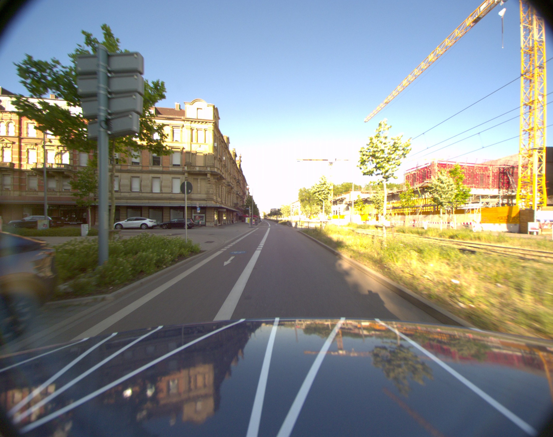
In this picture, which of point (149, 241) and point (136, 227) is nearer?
point (149, 241)

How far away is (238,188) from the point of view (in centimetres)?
6362

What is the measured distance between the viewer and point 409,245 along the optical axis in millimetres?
7763

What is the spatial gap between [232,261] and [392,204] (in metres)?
49.8

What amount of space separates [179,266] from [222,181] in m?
28.7

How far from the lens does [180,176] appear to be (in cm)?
2931

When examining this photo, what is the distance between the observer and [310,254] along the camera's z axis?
332 inches

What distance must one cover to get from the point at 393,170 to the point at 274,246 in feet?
22.0

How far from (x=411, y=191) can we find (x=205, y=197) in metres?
34.7

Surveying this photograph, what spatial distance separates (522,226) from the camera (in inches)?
825

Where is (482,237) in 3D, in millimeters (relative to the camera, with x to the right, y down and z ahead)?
(12948, 1076, 12283)

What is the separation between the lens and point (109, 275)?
4412 millimetres

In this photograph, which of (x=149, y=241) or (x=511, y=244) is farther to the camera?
(x=511, y=244)

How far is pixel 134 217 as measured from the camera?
24.7 meters

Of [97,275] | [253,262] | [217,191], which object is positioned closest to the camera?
[97,275]

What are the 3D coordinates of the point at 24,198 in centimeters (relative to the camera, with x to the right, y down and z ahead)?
(-3439, -300, 2633)

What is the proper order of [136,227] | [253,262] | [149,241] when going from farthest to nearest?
1. [136,227]
2. [149,241]
3. [253,262]

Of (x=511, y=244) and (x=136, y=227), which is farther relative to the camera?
(x=136, y=227)

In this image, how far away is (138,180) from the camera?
28744 millimetres

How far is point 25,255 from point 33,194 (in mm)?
38502

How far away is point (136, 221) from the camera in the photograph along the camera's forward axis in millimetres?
24577

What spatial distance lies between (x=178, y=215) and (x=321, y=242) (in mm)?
24793

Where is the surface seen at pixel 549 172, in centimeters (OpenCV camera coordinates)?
(5392, -953, 3846)
